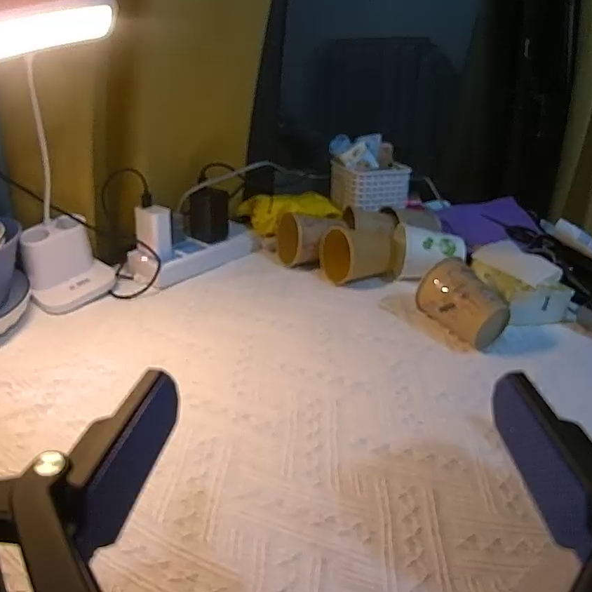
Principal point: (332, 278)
Assuming the axes x right, y down, z forward, what is the location of the brown paper cup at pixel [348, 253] in centimetres relative to the camera? 2.2, -1.4, 52.7
